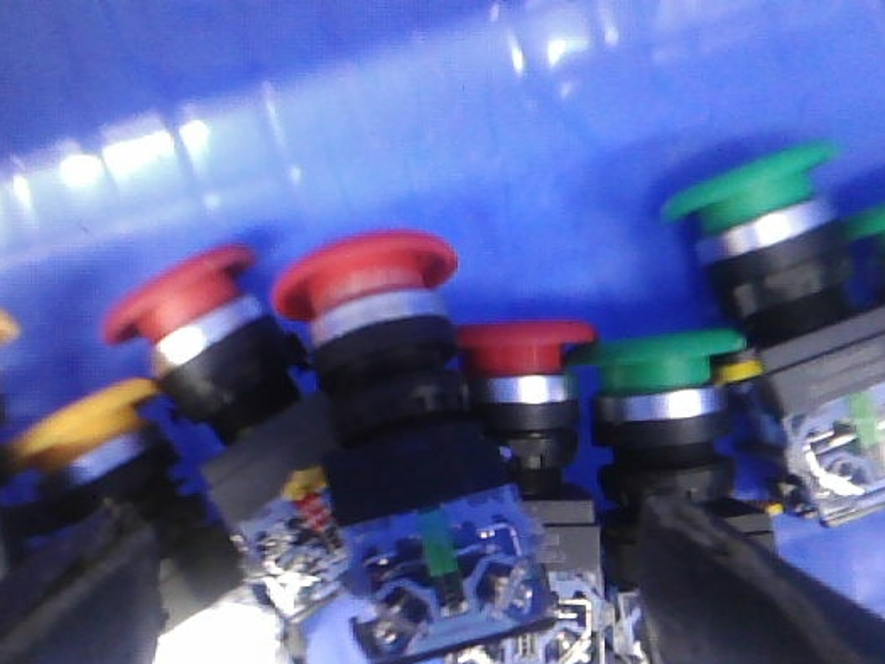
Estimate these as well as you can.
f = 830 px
If the arm must grab whichever item is horizontally nearer the right edge of the image, which does it take, the orange-yellow round-topped button at 76,429 or the red button at 374,262?
=> The red button
If a scanner moves across this frame right to left, which of the orange-yellow round-topped button at 76,429 or the red button at 374,262 gets scanned earlier?
=> The red button
